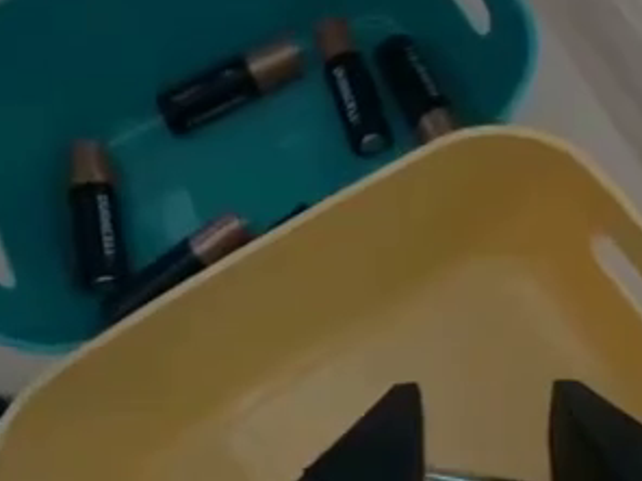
Would you say the teal tray located at x=174, y=27 lies more than 30 cm from where the camera is? Return a boolean. False
Looking at this photo, what's the depth of point x=489, y=373? ~19.7 cm
Can you tell if point x=604, y=100 is more than 10 cm away from the camera? Return a boolean. True
